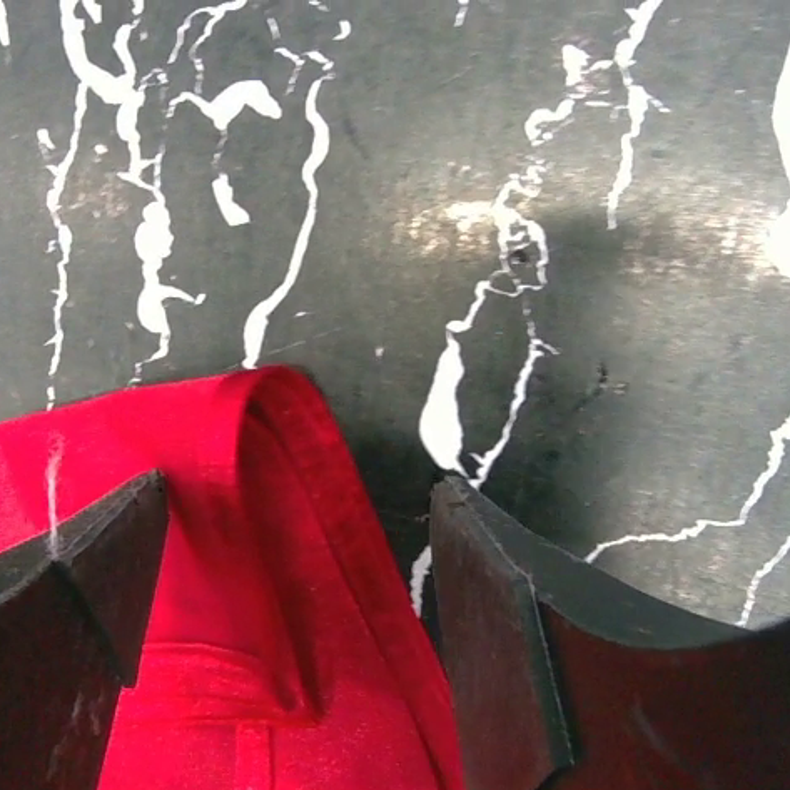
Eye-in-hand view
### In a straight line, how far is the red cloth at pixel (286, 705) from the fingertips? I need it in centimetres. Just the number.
4.9

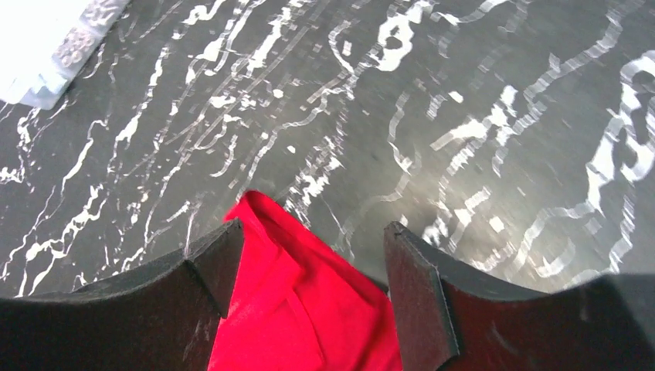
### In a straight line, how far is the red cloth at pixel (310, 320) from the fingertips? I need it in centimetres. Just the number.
11.5

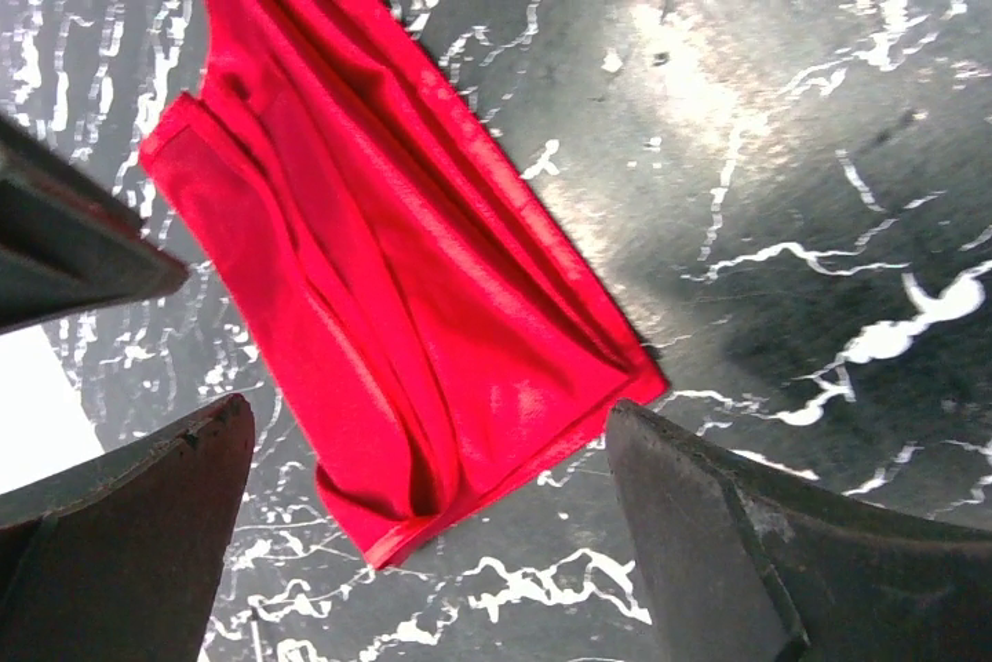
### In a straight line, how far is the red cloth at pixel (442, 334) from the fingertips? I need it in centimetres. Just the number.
7.4

